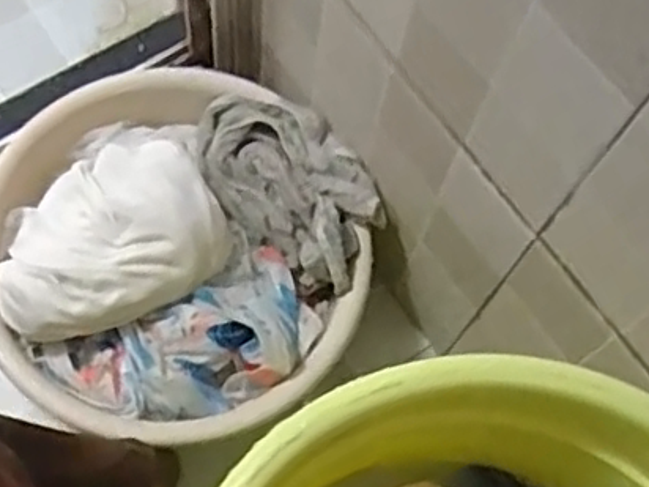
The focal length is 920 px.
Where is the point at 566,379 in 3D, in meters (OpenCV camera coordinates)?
(0.132, 0.074, 0.507)

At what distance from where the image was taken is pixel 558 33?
0.456 meters

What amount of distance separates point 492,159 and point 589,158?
86 mm

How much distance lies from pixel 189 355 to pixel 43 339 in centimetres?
11.5

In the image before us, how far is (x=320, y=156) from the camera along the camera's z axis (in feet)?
2.484

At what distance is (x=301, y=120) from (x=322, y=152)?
3.2cm

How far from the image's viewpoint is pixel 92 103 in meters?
0.786

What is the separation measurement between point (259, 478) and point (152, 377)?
0.820 ft

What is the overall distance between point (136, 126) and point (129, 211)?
6.01 inches

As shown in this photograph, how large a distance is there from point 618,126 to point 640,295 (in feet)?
0.361

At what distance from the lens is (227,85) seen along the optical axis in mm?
802

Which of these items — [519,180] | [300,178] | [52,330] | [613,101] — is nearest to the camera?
[613,101]

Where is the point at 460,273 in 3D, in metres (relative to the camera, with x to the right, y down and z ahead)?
(0.102, 0.023, 0.695)

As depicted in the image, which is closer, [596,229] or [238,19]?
[596,229]

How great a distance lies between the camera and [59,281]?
0.671 metres

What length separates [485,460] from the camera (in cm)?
60.5

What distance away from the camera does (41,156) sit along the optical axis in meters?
0.785

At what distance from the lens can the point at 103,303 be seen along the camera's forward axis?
0.680m

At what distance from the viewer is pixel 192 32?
848 millimetres

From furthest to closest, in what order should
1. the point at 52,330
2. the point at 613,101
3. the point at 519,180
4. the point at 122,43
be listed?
the point at 122,43
the point at 52,330
the point at 519,180
the point at 613,101

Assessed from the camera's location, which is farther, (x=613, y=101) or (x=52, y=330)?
(x=52, y=330)

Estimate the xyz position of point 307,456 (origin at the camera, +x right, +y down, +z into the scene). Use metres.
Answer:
(-0.010, 0.123, 0.525)
